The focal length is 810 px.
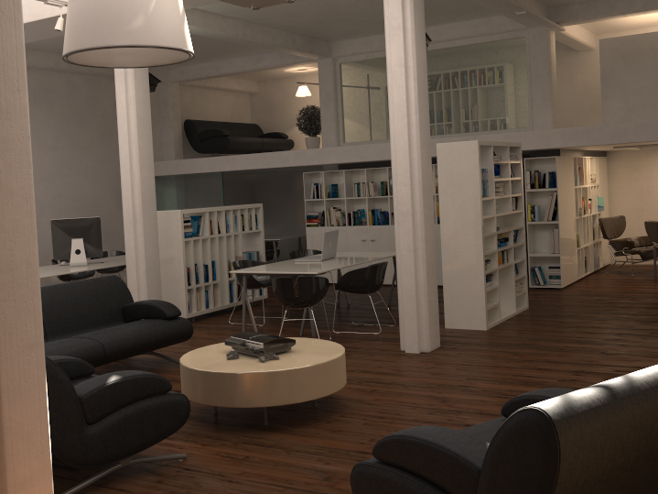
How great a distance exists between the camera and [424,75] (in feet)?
33.9

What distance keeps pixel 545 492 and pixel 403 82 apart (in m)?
7.14

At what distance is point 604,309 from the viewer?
1299 cm

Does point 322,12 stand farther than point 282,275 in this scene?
Yes

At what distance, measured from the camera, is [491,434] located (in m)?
5.05

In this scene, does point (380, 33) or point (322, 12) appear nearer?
point (322, 12)

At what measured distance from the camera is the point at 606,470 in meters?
3.94

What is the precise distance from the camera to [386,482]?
4.54 metres

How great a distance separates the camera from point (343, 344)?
36.7 feet

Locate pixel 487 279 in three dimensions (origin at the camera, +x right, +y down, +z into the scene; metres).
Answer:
(2.32, 0.48, 11.99)

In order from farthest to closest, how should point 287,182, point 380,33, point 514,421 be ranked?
1. point 287,182
2. point 380,33
3. point 514,421

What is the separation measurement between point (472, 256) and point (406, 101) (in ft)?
8.94

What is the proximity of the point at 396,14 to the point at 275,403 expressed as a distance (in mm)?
5309

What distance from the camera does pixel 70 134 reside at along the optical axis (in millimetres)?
17918

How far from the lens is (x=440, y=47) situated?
16.7 meters

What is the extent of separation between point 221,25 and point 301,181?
9.13 metres

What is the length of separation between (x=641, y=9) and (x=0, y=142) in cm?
1292

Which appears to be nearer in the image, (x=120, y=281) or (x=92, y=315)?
(x=92, y=315)

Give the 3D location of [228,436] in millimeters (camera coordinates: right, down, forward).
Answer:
(-895, 1680, 7254)

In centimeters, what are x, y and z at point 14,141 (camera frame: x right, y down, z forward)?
(-194, -65, 491)

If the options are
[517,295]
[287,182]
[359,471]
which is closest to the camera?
[359,471]

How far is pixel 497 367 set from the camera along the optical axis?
943cm

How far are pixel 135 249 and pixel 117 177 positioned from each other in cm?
701
